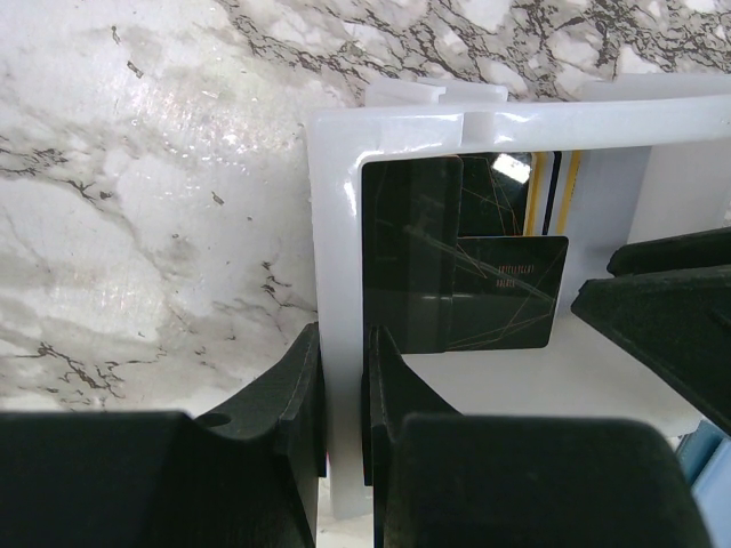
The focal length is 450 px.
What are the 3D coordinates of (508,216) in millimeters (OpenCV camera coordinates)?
(57, -26, 184)

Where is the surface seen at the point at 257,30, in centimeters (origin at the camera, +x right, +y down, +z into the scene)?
(-4.3, -9.6, 17.0)

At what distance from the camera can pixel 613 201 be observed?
0.660 ft

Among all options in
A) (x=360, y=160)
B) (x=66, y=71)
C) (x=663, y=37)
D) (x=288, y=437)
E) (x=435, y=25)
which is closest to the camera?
(x=288, y=437)

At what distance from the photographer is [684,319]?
122 mm

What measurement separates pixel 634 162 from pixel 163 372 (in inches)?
8.78

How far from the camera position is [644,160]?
193 mm

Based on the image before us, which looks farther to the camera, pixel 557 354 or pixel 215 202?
pixel 557 354

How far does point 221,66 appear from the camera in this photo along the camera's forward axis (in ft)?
0.557

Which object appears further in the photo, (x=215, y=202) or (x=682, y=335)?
(x=215, y=202)

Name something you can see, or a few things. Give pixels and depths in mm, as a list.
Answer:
- white tray (331,206): 95 mm

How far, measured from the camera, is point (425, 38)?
0.186m

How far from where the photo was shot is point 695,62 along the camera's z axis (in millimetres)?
220

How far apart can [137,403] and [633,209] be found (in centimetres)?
23.4

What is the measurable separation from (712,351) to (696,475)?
8.28 inches

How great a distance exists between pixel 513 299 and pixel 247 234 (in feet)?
0.382

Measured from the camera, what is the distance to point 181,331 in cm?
18.7

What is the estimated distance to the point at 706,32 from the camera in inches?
8.60
